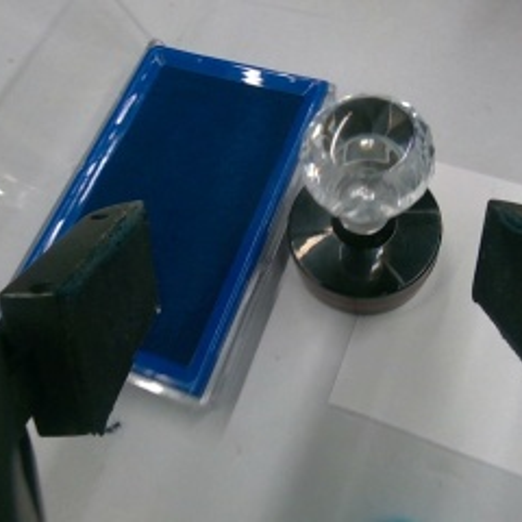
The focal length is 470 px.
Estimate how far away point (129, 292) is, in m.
0.094
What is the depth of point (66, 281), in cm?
7.3
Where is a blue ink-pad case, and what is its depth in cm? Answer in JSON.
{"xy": [194, 151], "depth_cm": 18.8}
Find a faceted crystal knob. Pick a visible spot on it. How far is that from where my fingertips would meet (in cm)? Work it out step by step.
Where the fingertips would meet: pixel (312, 241), depth ≈ 10.8 cm
Faceted crystal knob: pixel (366, 151), depth ≈ 12.2 cm
Forward = object depth − fingertip depth = 12.2 − 10.8 = 1.4 cm
Right of the fingertips ≈ 1.4 cm
Down from the fingertips ≈ -2.4 cm
Total distance = √(forward² + right² + down²) = √(1.4² + 1.4² + (-2.4)²) = 3.1 cm
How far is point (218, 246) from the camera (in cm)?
17.2
